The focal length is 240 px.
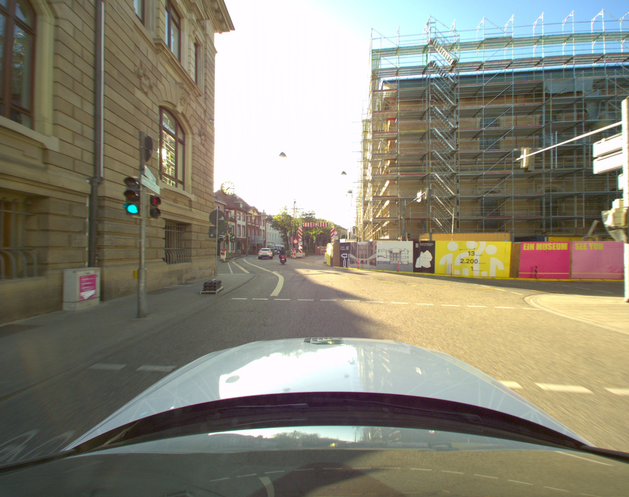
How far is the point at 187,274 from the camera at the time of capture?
11.0m

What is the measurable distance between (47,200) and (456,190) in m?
24.4

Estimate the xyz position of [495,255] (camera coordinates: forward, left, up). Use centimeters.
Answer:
(1293, -1005, -36)

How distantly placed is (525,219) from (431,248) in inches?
620

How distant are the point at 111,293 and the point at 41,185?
3095mm

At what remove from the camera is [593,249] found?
39.9 ft

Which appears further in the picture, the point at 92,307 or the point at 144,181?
the point at 92,307

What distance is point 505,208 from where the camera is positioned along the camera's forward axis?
74.2ft

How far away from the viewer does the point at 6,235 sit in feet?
18.2

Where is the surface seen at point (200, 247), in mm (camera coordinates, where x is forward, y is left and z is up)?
(12231, 5808, 71)

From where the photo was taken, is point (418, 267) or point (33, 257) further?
point (418, 267)

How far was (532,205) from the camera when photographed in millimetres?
22330

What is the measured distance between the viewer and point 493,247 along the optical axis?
1294 centimetres

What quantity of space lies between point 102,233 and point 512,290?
14173 mm

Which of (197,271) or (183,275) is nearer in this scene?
(183,275)

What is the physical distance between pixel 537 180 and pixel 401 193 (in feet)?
41.8

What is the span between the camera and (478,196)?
21.9 meters

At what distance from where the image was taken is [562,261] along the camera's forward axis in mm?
12329

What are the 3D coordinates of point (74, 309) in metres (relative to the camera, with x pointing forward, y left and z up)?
(5.93, 5.81, -1.45)

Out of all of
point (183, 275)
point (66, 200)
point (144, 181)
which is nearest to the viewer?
point (144, 181)

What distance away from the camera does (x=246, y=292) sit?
28.5 ft

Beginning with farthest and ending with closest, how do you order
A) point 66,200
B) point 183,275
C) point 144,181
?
point 183,275 → point 66,200 → point 144,181

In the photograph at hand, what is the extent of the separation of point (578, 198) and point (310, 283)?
2827 centimetres
